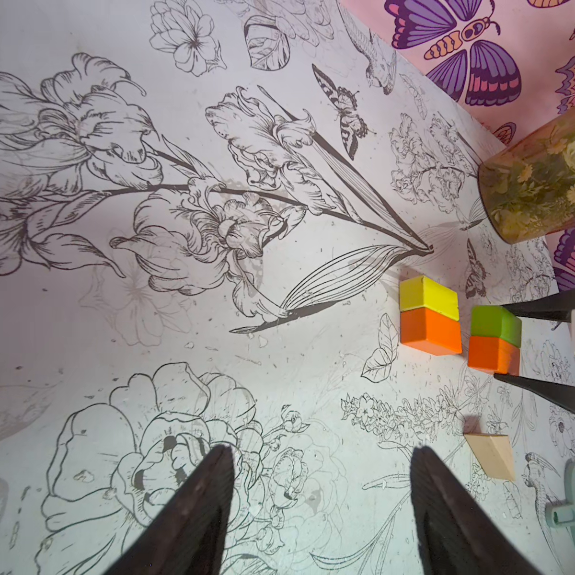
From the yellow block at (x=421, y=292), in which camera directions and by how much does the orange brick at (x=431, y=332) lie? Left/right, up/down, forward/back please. Right by 0.3in / down by 1.3in / back by 0.3in
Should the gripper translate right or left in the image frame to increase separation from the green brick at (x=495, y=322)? Left
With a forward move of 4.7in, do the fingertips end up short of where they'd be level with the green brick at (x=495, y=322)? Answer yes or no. Yes
